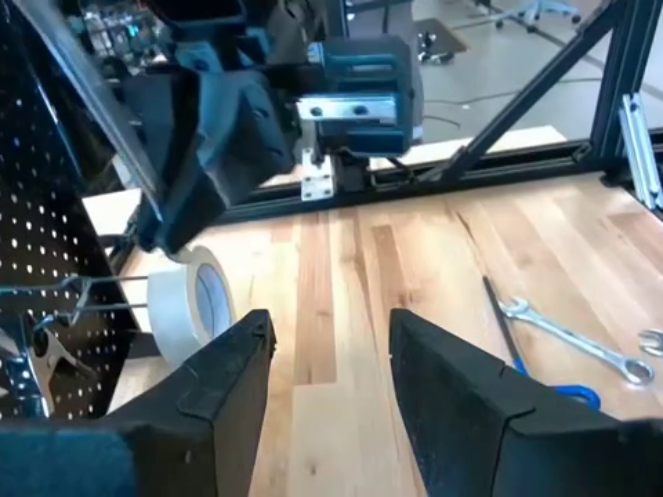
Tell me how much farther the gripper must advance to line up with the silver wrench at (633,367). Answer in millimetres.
about 235 millimetres
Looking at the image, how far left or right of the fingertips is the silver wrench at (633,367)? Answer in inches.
right by 11.3 inches
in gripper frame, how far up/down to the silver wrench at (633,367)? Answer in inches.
down by 6.8 inches
